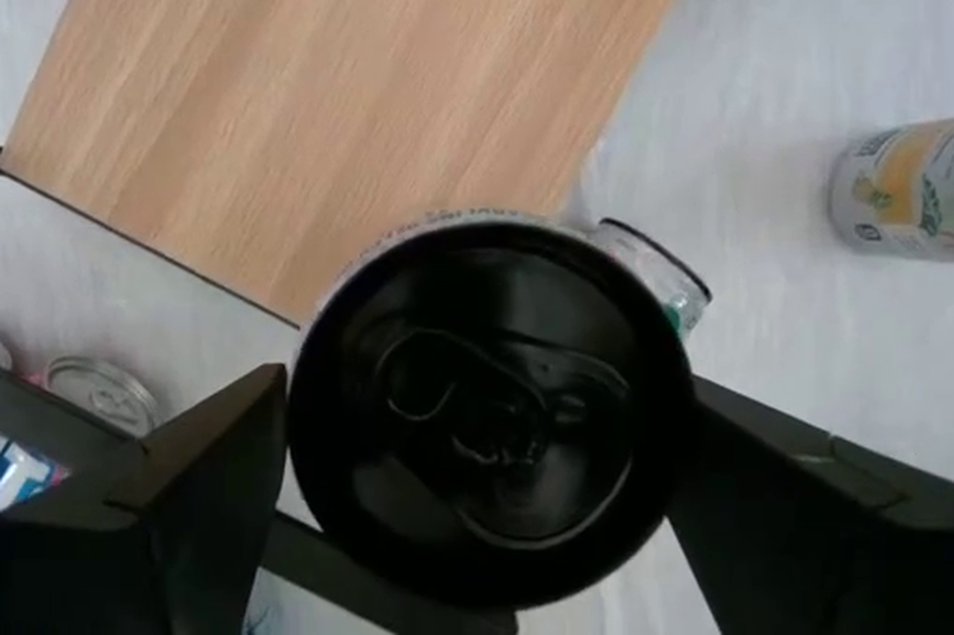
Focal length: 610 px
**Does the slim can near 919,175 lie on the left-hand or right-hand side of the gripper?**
right

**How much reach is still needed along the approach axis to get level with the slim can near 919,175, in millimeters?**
130 mm

